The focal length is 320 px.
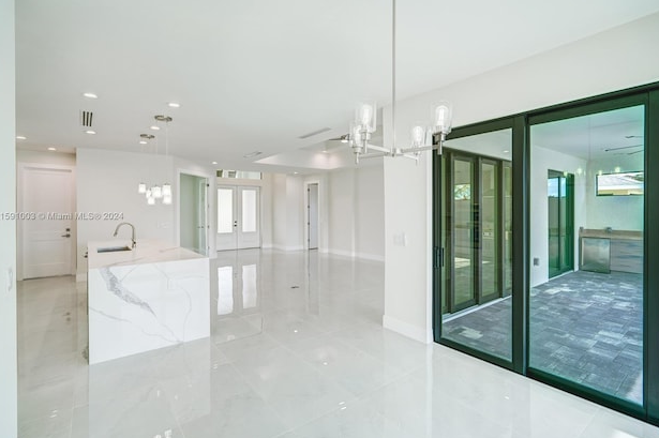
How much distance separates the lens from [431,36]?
2369 millimetres

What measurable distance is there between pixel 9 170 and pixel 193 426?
6.13ft

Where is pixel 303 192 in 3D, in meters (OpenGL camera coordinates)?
(-0.90, 0.94, -11.23)

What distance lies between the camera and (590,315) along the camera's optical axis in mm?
2690

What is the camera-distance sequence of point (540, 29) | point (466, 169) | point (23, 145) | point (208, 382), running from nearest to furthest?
point (540, 29), point (208, 382), point (466, 169), point (23, 145)

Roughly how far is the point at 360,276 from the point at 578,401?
4.59 metres

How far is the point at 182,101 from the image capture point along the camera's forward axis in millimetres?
3739

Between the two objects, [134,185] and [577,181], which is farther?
[134,185]

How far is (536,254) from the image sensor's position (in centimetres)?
287

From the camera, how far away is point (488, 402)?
2424 millimetres

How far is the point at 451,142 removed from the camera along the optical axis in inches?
136

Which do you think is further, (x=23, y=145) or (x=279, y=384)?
(x=23, y=145)

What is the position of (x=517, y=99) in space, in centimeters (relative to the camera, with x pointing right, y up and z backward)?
(162, 104, -277)

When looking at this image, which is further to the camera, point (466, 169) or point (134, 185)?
point (134, 185)

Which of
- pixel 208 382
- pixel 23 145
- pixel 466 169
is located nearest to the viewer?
pixel 208 382

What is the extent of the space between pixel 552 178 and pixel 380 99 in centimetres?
189

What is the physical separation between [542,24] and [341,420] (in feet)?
10.1

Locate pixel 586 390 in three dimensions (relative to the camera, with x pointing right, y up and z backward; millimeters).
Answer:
(1985, -1322, -2492)

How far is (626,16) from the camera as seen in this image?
6.97 feet

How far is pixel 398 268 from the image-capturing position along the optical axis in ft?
12.4

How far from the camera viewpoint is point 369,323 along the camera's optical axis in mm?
4038

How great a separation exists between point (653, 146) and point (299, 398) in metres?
3.06

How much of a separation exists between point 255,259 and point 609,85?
8.27 metres
